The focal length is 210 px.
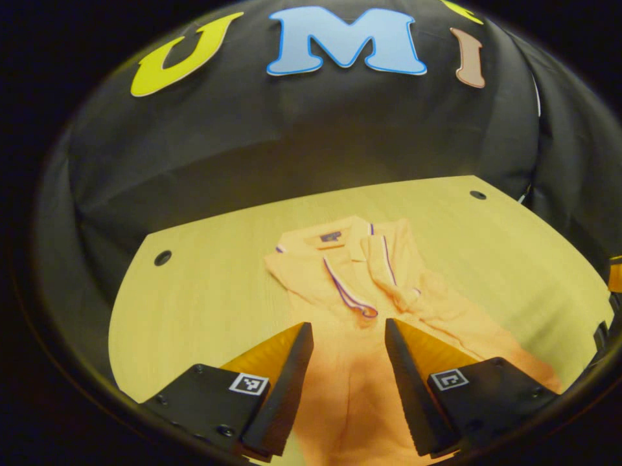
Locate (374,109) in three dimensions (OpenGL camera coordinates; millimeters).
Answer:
(122, 304, -355)

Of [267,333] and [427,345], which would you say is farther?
[267,333]

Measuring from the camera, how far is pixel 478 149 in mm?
405

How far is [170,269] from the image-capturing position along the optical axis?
36.4 centimetres

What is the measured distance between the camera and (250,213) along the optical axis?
488 millimetres

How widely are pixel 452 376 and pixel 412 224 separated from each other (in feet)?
1.230

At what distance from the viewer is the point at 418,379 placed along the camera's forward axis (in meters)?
0.061

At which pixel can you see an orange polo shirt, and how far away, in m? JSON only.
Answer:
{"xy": [319, 278], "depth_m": 0.297}

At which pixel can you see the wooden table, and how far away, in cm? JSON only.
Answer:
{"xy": [202, 304], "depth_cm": 28.8}

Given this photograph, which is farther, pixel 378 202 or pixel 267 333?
pixel 378 202

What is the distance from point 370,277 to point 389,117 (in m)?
0.388

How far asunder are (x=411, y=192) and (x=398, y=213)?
0.124 metres

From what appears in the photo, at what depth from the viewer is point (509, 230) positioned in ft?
1.059

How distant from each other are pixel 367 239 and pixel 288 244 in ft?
0.454

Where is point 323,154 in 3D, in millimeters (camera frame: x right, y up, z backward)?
(23, 196, -426)

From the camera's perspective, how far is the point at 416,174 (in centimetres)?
48.1

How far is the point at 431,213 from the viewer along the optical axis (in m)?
0.408

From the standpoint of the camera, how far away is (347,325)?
229 mm

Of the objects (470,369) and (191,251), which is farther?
(191,251)
